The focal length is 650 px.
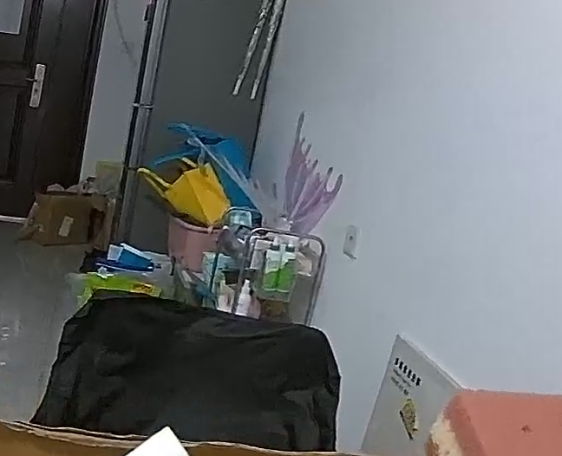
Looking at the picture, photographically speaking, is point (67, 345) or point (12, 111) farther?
point (12, 111)

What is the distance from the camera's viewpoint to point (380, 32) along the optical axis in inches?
72.70

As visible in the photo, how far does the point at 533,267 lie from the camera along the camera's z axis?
3.623 ft

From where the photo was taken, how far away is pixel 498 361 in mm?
1144

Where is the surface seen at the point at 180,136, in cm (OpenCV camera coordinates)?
(-41.0, -38.9, 269.5)

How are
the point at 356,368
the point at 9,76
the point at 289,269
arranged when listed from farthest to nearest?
1. the point at 9,76
2. the point at 289,269
3. the point at 356,368

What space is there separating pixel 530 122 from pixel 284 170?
4.672 ft

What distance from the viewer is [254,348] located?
3.674 ft

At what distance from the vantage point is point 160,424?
3.519ft

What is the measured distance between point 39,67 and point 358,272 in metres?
3.301

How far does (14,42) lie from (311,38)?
8.636 ft

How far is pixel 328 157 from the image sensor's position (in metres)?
2.106

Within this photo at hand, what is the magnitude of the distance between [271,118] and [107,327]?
1.831 metres

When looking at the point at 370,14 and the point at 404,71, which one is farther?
the point at 370,14

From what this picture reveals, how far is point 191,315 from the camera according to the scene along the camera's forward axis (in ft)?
3.739

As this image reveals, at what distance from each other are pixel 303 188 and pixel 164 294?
2.310 ft

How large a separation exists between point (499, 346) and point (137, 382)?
66.8 cm

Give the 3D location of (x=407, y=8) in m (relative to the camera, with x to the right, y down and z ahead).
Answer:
(0.363, -0.608, 1.701)

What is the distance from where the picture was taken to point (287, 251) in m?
1.853

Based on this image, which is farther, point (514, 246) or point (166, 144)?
point (166, 144)

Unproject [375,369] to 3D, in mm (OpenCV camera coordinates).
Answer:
(238, 341, 1571)

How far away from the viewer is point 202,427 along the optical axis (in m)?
1.070

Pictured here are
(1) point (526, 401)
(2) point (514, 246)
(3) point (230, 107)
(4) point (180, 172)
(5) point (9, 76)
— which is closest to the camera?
(1) point (526, 401)
